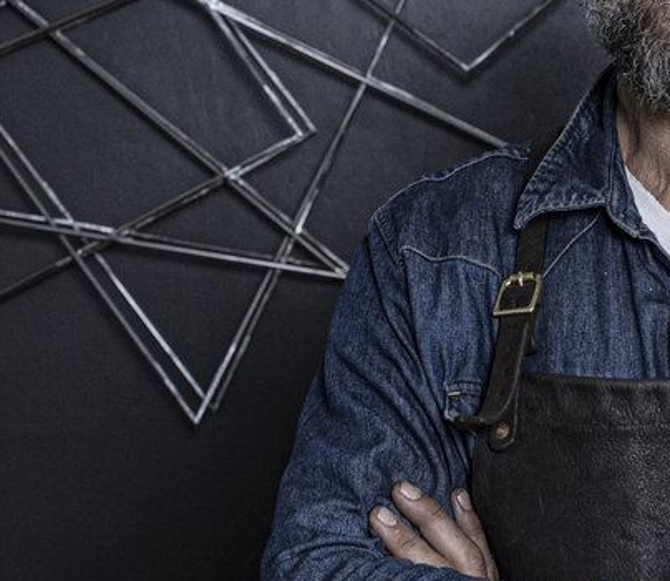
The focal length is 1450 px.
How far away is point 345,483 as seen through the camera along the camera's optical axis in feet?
4.28

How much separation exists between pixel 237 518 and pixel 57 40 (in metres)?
0.70

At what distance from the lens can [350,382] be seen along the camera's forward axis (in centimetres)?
136

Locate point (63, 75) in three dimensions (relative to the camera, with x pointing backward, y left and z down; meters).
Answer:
(-2.00, 0.37, -0.29)

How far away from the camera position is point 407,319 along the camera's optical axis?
1.37 metres

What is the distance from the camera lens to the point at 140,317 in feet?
6.55

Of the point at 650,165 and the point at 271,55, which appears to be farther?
the point at 271,55

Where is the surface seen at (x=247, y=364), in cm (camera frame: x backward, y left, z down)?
(-200, 12, 10)

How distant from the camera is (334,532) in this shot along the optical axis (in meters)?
1.27

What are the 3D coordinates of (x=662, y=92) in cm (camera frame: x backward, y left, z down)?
(-134, -31, -19)

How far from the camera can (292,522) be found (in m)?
1.29

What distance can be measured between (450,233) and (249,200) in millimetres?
630

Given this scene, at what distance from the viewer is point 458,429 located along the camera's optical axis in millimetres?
1324

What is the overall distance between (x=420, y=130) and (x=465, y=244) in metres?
0.62

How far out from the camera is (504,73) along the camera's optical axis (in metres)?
1.96

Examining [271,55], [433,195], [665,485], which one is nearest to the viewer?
[665,485]

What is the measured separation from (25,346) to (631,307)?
3.26ft

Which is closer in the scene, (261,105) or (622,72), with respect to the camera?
(622,72)

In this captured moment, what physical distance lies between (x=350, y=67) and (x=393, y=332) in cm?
69

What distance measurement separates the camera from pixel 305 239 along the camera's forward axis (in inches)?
77.7

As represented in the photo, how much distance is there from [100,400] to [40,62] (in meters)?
0.47

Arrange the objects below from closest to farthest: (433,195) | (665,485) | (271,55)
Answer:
(665,485)
(433,195)
(271,55)
